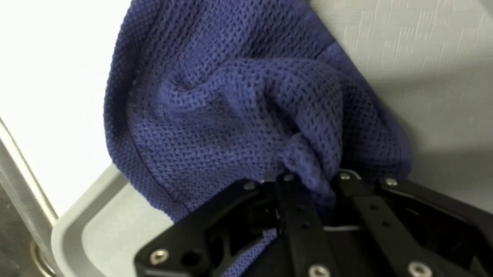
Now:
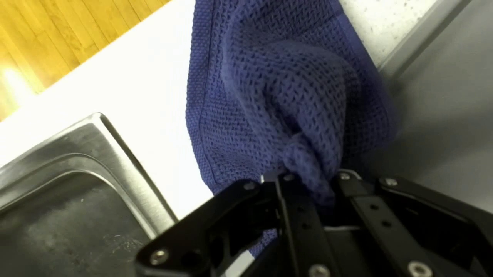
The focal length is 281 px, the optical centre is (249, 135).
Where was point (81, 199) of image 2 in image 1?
out of view
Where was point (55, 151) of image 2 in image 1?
out of view
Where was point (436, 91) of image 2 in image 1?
hidden
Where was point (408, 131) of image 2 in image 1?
hidden
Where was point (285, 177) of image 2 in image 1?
on the gripper
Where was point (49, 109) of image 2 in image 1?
out of view
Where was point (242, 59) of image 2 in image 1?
moved
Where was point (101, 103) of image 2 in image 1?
out of view
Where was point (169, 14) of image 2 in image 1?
out of view
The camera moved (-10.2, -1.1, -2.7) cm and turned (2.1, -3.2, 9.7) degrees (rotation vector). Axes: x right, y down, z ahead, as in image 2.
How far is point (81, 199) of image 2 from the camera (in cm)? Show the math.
Match in image 1: out of view, so can't triangulate
Estimated depth ≈ 48.3 cm
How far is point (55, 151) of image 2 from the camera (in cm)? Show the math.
Match in image 1: out of view, so can't triangulate
Estimated depth ≈ 30.1 cm
